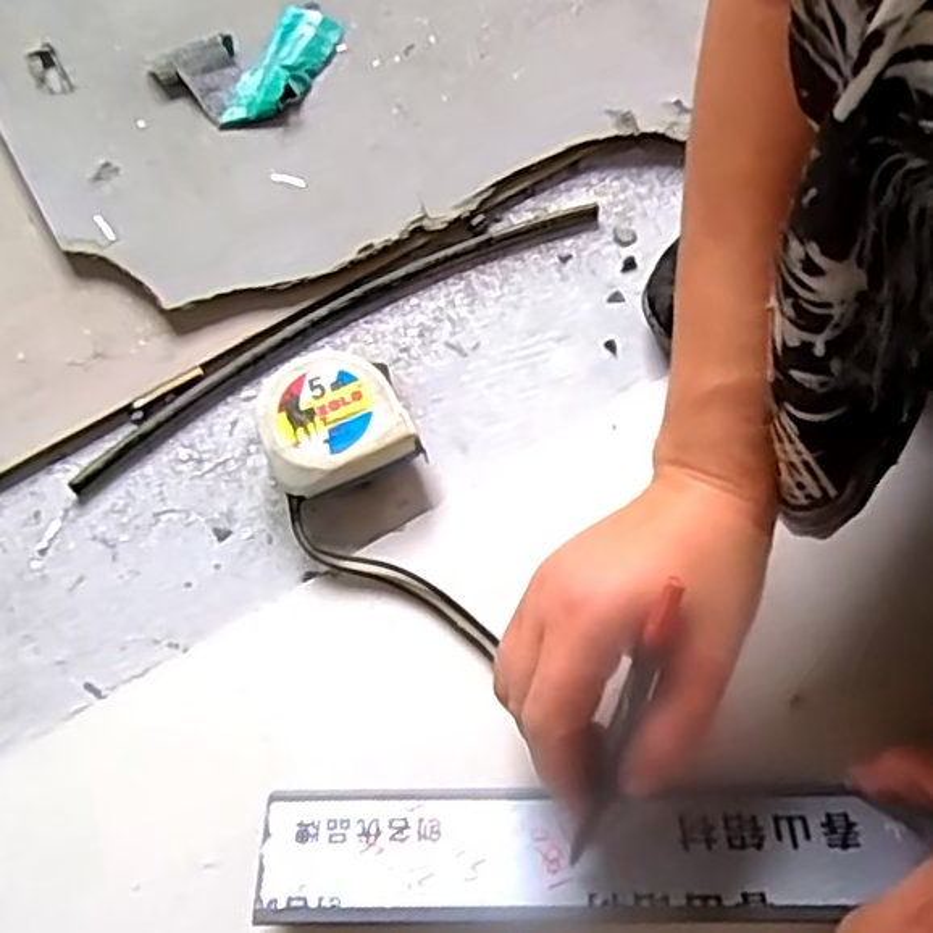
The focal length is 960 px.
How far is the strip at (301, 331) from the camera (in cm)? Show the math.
Edge pixels: (67, 484), (594, 205)
True size: about 31.6 cm
Size in the image = sqrt((594 - 67)^2 + (484 - 205)^2) = 596 px
Depth = focal length * true size / size in the image = 960 * 31.6 / 596 = 50.9 cm
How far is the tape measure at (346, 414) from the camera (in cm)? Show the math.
Edge pixels: (263, 451), (395, 390)
True size: about 7.1 cm
Size in the image = sqrt((395 - 263)^2 + (451 - 390)^2) = 145 px
Depth = focal length * true size / size in the image = 960 * 7.1 / 145 = 47.0 cm
